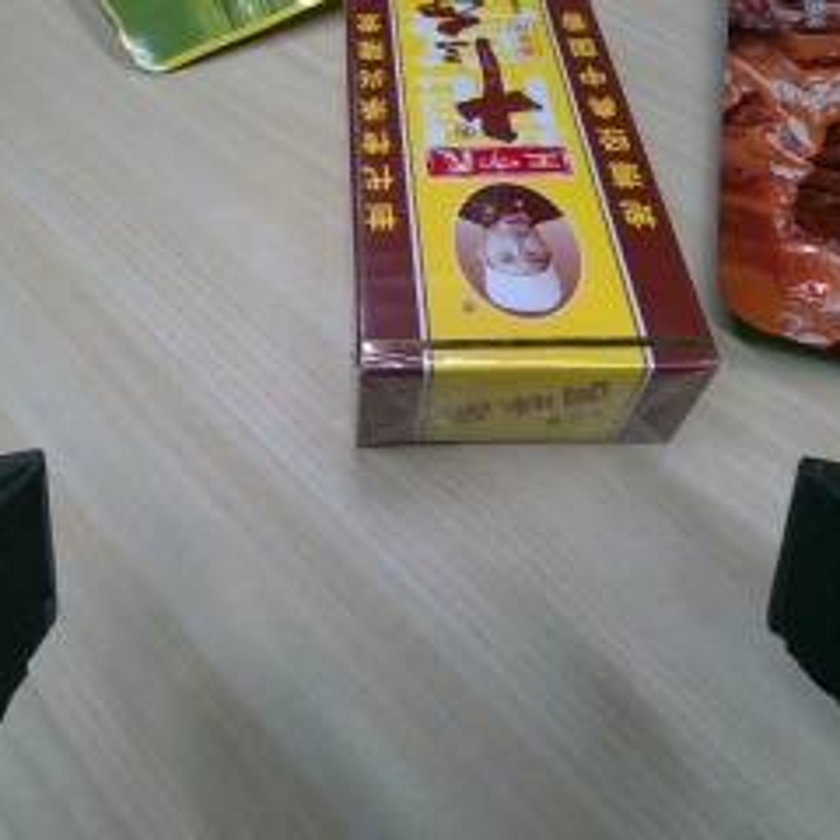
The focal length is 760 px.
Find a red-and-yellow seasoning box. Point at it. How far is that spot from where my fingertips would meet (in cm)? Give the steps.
Where the fingertips would meet: pixel (395, 464), depth ≈ 11.2 cm
Red-and-yellow seasoning box: pixel (533, 341), depth ≈ 12.2 cm
Ahead = object depth - fingertip depth = 12.2 - 11.2 = 1.0 cm
Right of the fingertips ≈ 2.3 cm
Down from the fingertips ≈ -1.9 cm
Total distance = √(ahead² + right² + down²) = √(1.0² + 2.3² + (-1.9)²) = 3.1 cm
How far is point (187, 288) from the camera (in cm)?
16.2
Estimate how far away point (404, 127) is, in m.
0.151
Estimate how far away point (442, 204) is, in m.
0.139
